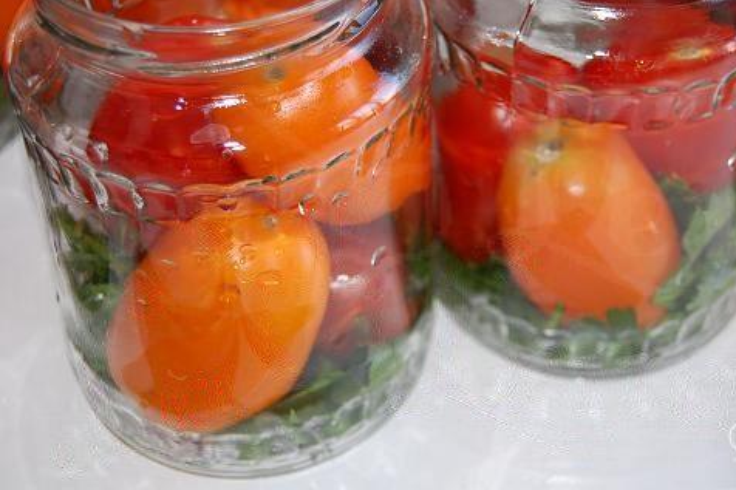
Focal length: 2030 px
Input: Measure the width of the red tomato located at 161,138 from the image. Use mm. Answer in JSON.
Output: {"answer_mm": 46}
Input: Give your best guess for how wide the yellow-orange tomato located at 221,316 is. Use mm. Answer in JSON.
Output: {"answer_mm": 47}
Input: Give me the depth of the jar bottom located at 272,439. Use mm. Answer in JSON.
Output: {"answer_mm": 527}
